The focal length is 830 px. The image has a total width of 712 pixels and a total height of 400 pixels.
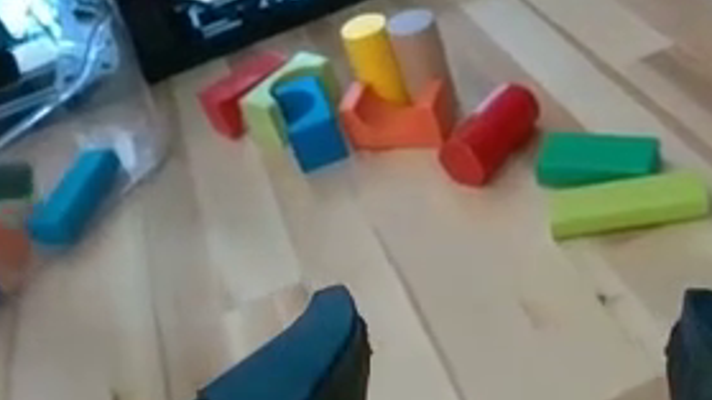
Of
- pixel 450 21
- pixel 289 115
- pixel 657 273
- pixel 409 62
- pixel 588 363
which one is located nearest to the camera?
pixel 588 363

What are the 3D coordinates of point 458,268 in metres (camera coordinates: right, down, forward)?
(0.051, 0.034, 0.405)

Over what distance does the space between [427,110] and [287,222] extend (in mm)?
103

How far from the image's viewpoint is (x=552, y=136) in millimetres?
437

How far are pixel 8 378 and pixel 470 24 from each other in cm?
37.3

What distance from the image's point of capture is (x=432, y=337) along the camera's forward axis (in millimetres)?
375

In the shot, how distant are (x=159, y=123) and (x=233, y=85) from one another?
62 millimetres

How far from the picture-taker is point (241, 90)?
0.56 meters

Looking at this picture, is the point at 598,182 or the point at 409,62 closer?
the point at 598,182

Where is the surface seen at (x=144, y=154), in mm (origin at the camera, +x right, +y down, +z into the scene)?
(-139, -31, 565)

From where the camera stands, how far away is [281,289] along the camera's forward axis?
0.43 meters

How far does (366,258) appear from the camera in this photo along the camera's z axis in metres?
0.43

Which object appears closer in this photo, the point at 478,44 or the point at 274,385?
the point at 274,385

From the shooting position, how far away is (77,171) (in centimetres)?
54.5

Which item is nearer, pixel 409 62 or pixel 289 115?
pixel 409 62

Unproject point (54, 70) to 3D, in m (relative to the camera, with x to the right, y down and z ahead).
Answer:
(-0.236, -0.103, 0.678)

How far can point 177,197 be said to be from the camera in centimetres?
53.2

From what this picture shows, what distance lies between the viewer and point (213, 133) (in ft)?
1.90

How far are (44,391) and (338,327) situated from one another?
14.81 inches

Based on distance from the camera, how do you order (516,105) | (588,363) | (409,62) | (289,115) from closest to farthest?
(588,363) → (516,105) → (409,62) → (289,115)

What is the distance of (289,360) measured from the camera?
8.5 centimetres

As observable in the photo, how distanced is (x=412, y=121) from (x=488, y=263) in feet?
0.39

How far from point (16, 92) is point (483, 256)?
0.44 meters
